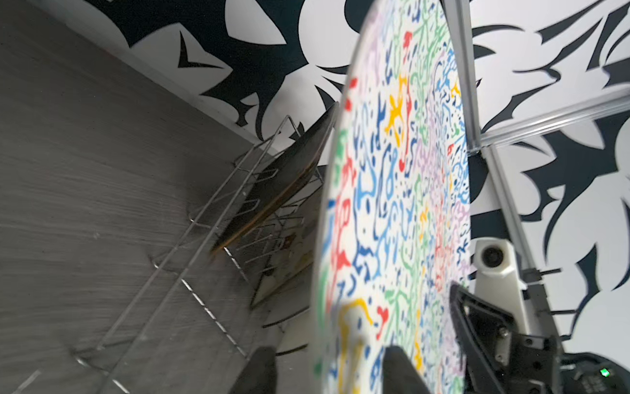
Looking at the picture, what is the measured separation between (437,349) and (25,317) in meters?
0.322

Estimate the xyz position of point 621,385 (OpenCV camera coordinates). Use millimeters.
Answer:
(256, 148, 270)

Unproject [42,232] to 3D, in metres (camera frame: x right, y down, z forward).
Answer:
(-0.244, 0.029, 0.303)

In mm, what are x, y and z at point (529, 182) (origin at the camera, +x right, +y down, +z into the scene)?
(524, -34, 778)

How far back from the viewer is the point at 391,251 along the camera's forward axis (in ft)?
0.412

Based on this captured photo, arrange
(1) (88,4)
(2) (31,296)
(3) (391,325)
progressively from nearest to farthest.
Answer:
(3) (391,325), (2) (31,296), (1) (88,4)

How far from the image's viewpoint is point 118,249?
0.361 m

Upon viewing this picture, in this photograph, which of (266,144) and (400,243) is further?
(266,144)

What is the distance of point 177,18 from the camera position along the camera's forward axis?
0.421 meters

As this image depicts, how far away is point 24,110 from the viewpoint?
30.9 centimetres

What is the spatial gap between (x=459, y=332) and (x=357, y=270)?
19.1cm

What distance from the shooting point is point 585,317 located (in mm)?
677

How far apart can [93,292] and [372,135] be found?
1.116ft

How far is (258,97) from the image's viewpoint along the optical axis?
0.586m

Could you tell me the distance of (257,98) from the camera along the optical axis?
1.934ft

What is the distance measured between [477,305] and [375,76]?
0.768 feet

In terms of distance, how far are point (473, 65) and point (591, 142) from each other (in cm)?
44.5

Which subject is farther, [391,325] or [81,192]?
[81,192]

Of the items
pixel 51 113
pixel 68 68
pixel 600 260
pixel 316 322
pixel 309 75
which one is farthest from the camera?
pixel 600 260

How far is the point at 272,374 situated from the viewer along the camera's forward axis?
92 millimetres

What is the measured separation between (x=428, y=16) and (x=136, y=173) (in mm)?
370

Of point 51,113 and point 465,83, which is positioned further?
point 465,83

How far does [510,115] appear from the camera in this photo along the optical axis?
2.485ft
